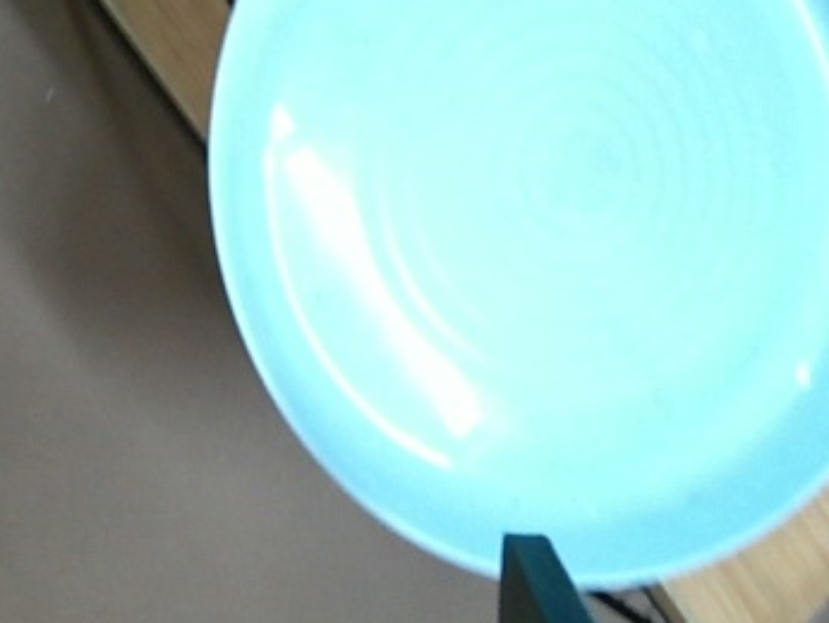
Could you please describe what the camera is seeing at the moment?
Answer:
A round, shiny, light blue plate fills much of the view, with faint circular rings on its surface. Parts of something with a light wood look show around it, and a plain grey-brown surface lies to the left. A dark gripper finger pokes in at the bottom edge.
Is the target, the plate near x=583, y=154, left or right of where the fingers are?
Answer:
Measured against the claw, the plate near x=583, y=154 lies right.
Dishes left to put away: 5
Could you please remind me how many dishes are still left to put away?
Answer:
5 dishes
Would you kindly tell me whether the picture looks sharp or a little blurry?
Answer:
It looks a little blurry, with soft detail throughout.
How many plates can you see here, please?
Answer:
There is one plate in view.
